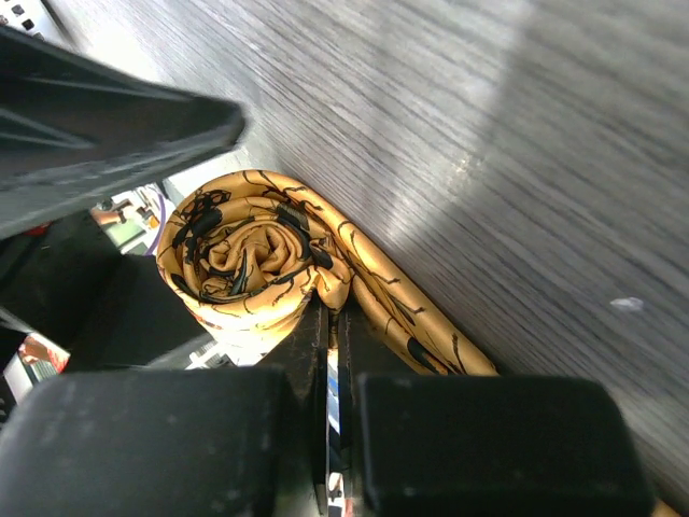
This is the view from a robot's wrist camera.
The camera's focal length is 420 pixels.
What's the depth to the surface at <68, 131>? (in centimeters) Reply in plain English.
The camera is separated from the surface at <68, 131> by 10.3 centimeters.
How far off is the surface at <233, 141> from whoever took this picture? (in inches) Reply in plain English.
The surface at <233, 141> sits 4.4 inches from the camera.
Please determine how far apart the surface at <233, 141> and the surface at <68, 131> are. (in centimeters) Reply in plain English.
A string stretched from the surface at <233, 141> to the surface at <68, 131> would measure 3.9 centimeters.
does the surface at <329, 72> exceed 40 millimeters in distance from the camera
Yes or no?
yes
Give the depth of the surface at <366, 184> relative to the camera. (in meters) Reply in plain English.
From the lens, the surface at <366, 184> is about 0.095 meters away.
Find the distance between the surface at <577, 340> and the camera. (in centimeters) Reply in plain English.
The surface at <577, 340> is at a depth of 7.0 centimeters.
